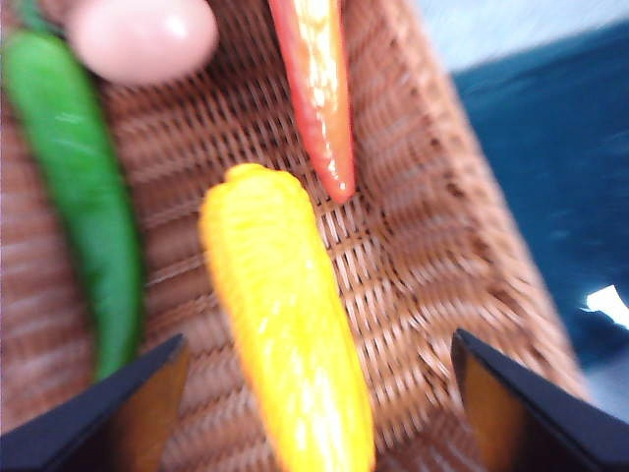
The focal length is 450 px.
The in-plane displacement between the gripper axis and the carrot amounts to 0.4 centimetres left and 6.3 centimetres up.
Measured along the approach axis, the fingertips are short of the small peach ball by 10.1 centimetres.
In the photo, the small peach ball is found to the left of the gripper.
Along the gripper's pointing direction, the carrot lies ahead of the fingertips by 9.7 centimetres.
Measured sideways from the fingers, the position of the green pepper is 9.9 centimetres left.
The gap between the jaw tips and the corn is about 4.3 centimetres.
To be level with the wicker basket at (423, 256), the gripper must still advance 7.9 centimetres.
